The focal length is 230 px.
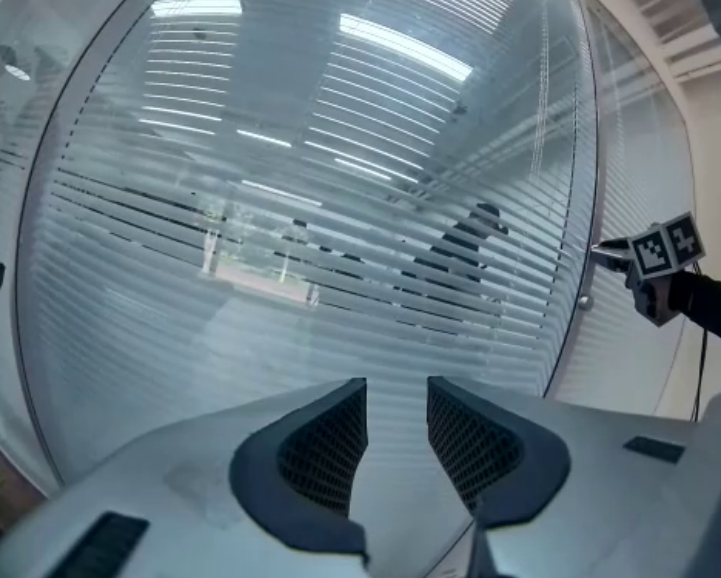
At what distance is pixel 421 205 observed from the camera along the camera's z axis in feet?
0.947

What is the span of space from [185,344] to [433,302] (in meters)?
0.340

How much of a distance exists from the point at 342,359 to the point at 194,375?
8.14 inches

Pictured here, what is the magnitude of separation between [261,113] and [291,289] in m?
0.233

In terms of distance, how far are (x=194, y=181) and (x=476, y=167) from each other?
39.1 cm

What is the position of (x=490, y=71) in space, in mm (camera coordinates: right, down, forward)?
(218, -381, 265)

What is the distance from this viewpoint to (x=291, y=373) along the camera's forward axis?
299 millimetres

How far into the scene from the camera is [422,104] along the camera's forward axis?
0.875 ft

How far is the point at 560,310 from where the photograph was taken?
338 mm

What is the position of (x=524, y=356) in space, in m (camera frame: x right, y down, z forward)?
(0.281, 0.125, 0.341)

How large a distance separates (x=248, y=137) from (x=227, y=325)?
0.239m

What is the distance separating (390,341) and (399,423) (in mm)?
136

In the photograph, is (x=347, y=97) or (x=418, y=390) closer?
(x=347, y=97)

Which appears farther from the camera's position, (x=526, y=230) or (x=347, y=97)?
(x=526, y=230)

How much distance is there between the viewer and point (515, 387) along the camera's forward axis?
347 millimetres

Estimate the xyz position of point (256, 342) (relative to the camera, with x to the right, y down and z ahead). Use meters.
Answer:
(-0.133, 0.070, 0.289)

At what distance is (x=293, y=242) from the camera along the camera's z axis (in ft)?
0.911

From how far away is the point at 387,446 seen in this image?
13.04 inches

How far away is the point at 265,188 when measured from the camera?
26.4 centimetres

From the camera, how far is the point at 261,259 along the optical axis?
276 mm
